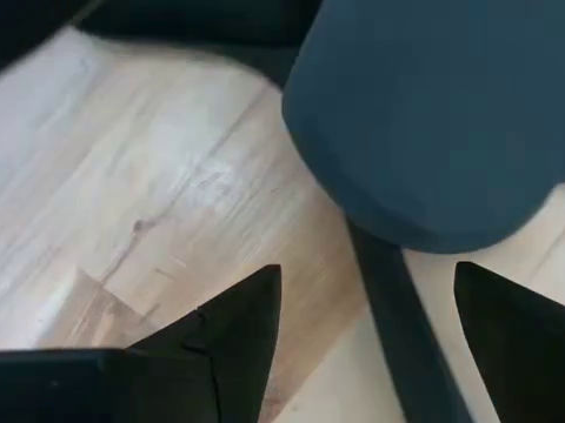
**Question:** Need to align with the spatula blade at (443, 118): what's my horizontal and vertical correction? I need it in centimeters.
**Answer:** right by 2.1; up by 4.4

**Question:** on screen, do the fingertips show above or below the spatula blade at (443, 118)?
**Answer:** below

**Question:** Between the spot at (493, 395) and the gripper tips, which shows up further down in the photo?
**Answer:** the spot at (493, 395)

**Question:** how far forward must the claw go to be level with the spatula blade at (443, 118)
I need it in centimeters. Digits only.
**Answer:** 2.1

